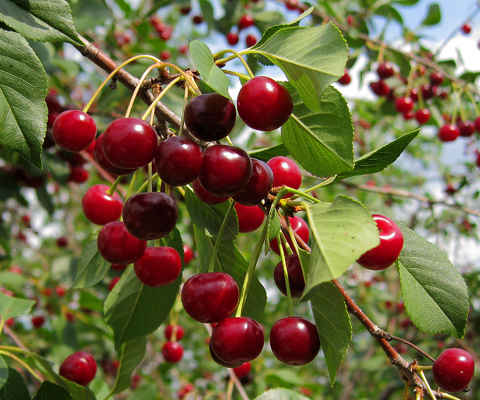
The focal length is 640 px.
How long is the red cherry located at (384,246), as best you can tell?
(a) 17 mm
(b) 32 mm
a
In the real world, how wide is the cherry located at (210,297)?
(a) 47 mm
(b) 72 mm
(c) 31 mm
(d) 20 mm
d
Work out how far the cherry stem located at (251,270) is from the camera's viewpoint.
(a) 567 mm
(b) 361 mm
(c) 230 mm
c
